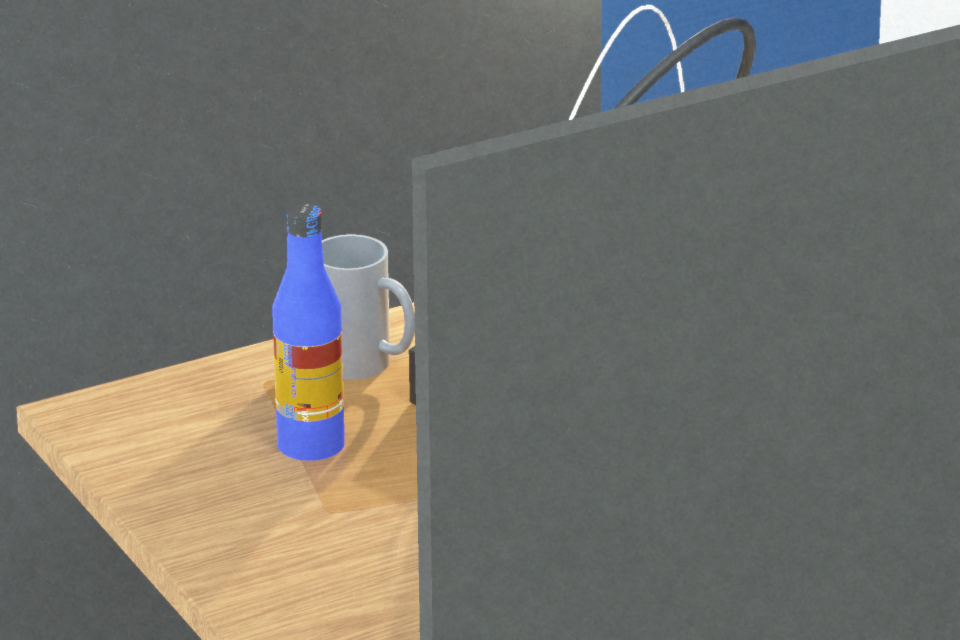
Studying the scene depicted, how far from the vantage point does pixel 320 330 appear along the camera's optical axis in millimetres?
3458

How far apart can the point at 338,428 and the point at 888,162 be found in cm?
79.7

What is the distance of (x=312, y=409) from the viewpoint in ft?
11.458

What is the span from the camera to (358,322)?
3.617 meters

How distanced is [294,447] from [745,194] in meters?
0.803

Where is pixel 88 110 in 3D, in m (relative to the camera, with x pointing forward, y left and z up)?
(3.763, 0.370, 0.198)

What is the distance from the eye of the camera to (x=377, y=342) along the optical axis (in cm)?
363.7

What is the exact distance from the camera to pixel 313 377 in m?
3.478

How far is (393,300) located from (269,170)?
0.223m

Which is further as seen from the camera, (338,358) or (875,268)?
(338,358)

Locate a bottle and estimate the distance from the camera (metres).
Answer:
[308,346], 3.462 metres

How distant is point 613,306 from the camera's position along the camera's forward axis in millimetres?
2806

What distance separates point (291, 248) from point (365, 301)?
186mm

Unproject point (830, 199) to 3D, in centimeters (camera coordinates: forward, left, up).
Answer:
(286.2, -25.2, 8.7)

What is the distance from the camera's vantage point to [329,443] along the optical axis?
138.40 inches

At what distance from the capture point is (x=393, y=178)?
3.969m

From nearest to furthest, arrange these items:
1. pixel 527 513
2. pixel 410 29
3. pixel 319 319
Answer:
pixel 527 513 < pixel 319 319 < pixel 410 29

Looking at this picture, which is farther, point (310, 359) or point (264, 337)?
point (264, 337)
